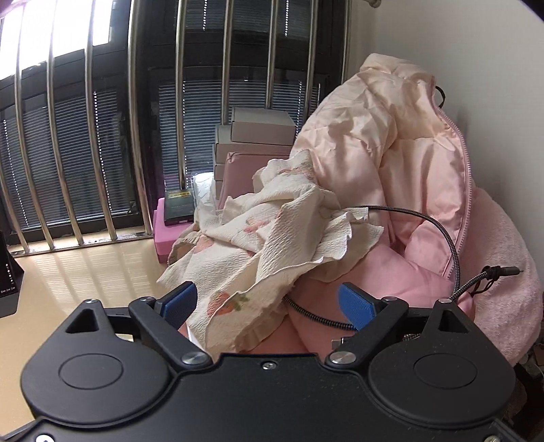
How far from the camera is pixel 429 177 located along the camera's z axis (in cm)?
28.7

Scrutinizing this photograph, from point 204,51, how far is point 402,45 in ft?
1.933

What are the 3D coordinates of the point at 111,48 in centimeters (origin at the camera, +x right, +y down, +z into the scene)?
(-44.5, -49.4, 48.2)

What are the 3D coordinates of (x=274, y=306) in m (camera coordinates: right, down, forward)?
(0.005, 0.065, 0.187)

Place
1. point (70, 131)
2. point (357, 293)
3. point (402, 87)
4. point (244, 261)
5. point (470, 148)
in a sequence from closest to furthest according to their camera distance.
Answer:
point (357, 293) < point (244, 261) < point (402, 87) < point (470, 148) < point (70, 131)

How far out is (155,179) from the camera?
0.726 meters

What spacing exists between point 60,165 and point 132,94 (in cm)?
29.5

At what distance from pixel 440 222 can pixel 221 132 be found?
0.509 meters

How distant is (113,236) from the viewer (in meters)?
0.694

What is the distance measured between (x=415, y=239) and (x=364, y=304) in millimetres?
229

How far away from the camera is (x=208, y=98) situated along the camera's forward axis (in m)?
0.648

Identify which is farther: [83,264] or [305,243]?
[83,264]

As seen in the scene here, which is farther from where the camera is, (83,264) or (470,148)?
(83,264)

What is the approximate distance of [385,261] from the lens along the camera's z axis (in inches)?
8.00

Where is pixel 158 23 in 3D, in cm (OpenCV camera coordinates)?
(-30.6, -55.6, 49.1)

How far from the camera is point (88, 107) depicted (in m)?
0.493

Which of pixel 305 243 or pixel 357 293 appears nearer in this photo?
pixel 357 293

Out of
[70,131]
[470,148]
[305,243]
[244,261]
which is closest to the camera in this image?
[305,243]

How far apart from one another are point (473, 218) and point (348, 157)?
0.671 ft

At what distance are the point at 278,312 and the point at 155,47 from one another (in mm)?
721

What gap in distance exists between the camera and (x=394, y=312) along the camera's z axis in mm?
75

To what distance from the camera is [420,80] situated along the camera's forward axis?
32.3 centimetres

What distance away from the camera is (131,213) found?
769mm
